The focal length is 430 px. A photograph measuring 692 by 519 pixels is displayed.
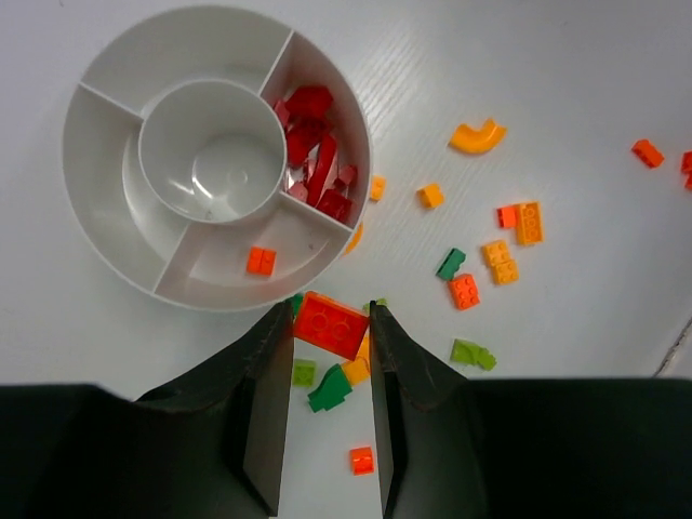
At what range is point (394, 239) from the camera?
315 mm

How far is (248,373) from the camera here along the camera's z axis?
0.084m

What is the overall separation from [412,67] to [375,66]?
0.027 meters

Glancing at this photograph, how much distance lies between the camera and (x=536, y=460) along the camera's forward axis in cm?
3.0

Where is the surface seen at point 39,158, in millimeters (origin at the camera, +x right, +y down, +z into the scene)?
(-206, -67, 278)

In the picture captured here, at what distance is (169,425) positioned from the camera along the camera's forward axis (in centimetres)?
4.6

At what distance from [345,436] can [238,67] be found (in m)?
0.264

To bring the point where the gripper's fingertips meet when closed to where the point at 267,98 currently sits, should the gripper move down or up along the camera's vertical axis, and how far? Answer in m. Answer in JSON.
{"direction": "up", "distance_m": 0.104}

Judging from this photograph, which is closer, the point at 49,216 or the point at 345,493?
the point at 49,216

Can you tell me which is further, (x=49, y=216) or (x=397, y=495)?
(x=49, y=216)

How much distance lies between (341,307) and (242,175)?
0.512 feet

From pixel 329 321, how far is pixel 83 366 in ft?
0.758

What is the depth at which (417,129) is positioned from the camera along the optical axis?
1.026 ft

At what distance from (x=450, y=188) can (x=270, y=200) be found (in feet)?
0.550

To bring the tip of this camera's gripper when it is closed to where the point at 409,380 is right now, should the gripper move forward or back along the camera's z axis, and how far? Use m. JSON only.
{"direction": "back", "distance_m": 0.070}

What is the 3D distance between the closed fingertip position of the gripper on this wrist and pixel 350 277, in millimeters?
163

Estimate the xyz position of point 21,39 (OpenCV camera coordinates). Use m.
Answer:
(-0.213, -0.143, 0.272)

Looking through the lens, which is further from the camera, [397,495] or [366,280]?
[366,280]

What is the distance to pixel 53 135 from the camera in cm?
27.9

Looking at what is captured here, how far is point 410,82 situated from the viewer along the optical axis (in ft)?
1.016

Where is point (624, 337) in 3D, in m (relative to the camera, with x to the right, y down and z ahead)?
(0.227, 0.064, 0.347)

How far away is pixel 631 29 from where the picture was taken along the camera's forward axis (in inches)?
13.08

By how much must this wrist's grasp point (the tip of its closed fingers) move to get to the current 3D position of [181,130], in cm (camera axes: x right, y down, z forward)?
(-7.8, -8.4, 6.2)

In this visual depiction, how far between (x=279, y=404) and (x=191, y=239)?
0.145 metres

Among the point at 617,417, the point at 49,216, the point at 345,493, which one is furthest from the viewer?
the point at 345,493

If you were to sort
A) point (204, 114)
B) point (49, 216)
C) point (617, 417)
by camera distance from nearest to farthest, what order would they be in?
point (617, 417), point (204, 114), point (49, 216)

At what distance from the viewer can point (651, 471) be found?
30 millimetres
